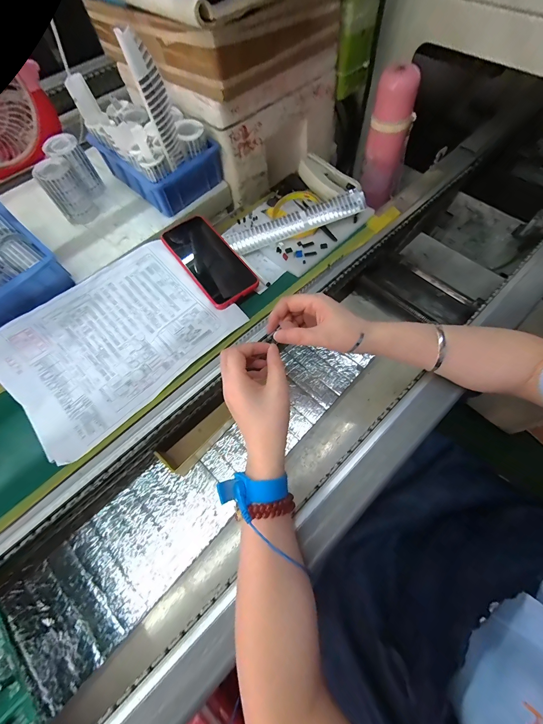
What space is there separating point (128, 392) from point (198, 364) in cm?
9.6

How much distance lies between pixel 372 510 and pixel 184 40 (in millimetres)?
695

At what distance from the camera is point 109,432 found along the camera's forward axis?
35.1cm

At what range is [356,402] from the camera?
1.549ft

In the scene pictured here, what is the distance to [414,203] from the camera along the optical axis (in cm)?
50.3

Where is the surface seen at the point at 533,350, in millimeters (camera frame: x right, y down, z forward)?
(287, -13, 312)

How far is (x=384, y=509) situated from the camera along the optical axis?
0.437m

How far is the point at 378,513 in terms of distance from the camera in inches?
17.16

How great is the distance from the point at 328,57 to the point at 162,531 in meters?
0.783

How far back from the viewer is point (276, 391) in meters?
0.278

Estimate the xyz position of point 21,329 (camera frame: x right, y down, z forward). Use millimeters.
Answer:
(-331, -43, 377)

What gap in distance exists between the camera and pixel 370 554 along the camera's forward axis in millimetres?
416

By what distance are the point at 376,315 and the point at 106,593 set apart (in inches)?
23.66

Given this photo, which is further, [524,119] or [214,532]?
[524,119]

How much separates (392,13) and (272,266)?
49.7 cm

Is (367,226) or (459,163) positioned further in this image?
(459,163)

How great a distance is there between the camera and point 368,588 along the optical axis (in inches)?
15.53

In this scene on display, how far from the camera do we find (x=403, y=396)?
0.364 m

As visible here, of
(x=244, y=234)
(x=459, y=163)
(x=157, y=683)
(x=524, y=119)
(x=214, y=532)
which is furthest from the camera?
(x=524, y=119)

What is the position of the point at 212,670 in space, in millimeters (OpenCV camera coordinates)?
(-53, 279, 257)

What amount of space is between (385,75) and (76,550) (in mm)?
827

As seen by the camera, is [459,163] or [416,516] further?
[459,163]

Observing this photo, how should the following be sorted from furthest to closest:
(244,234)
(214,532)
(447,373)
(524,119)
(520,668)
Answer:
(524,119) → (244,234) → (214,532) → (447,373) → (520,668)
